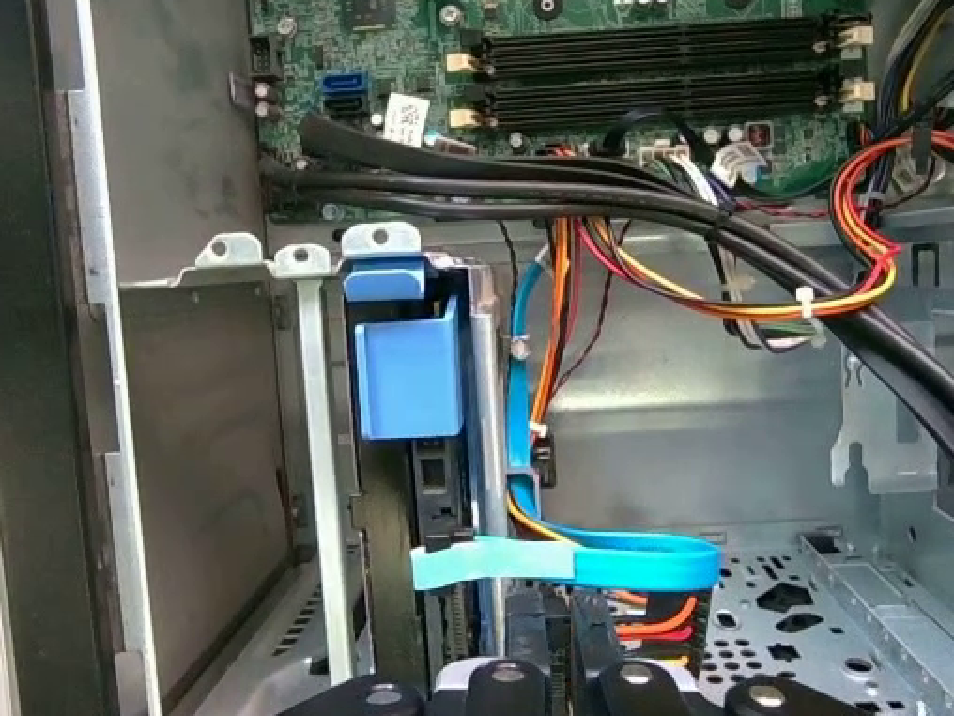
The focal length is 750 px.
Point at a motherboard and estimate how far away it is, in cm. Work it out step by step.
Pixel: (517, 4)
Edge pixels: (252, 25), (862, 25)
Size in the image = 862 - 252 = 610 px
Actual size ≈ 23.8 cm
Distance from the camera = focal length * actual size / size in the image = 750 * 23.8 / 610 = 29.3 cm
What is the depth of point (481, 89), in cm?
28.2
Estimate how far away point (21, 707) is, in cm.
15.6
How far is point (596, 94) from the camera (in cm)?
29.0
